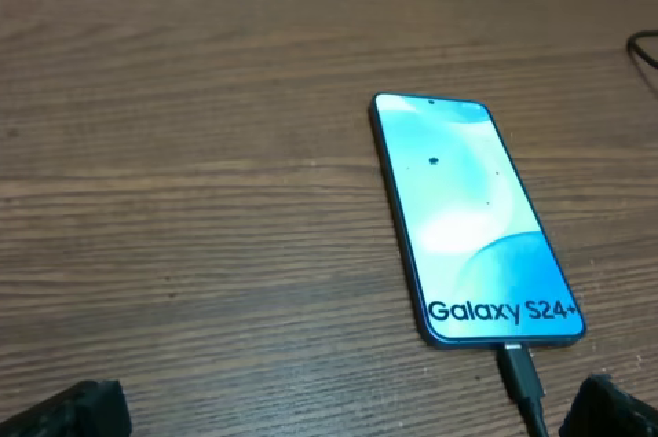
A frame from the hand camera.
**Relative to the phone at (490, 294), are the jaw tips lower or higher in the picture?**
lower

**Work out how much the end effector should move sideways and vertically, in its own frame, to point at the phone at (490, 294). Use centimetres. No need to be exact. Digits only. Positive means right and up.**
[+7, -3]

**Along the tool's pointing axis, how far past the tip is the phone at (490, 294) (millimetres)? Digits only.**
94

